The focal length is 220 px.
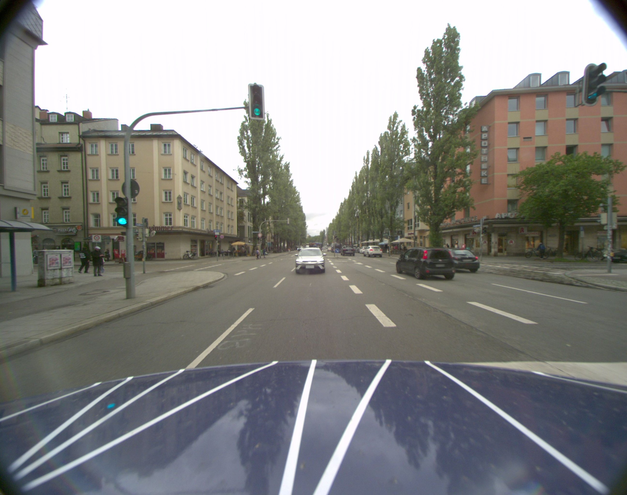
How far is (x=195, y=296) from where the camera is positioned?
8.22 metres

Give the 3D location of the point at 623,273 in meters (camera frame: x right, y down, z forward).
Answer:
(16.51, 1.27, 11.79)

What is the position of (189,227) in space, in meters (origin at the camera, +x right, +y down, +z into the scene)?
(-17.36, -3.05, 30.46)

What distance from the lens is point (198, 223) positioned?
32.7 m

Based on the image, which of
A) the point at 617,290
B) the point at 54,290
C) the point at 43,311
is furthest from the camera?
the point at 54,290

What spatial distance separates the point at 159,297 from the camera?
7660mm

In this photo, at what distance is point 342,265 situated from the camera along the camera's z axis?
19.2 m

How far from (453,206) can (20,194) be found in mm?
36327

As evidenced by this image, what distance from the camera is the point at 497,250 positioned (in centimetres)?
2528

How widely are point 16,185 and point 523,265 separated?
33509 millimetres

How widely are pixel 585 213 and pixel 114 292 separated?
34183mm

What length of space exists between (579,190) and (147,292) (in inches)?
1180

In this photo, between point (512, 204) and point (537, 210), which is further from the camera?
point (512, 204)

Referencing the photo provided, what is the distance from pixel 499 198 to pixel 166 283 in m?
32.5

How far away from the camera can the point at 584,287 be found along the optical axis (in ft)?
28.6

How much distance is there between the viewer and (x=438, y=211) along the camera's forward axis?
26137mm

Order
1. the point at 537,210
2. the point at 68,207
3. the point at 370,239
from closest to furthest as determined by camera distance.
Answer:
the point at 537,210 → the point at 68,207 → the point at 370,239

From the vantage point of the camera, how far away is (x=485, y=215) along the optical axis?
26.6m

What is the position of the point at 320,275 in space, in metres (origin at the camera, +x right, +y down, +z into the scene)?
(0.32, 1.49, 12.96)

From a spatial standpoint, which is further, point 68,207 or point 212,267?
point 68,207

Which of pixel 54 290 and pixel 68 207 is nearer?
pixel 54 290

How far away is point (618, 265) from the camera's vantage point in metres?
16.3

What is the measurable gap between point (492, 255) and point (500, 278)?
18067 mm
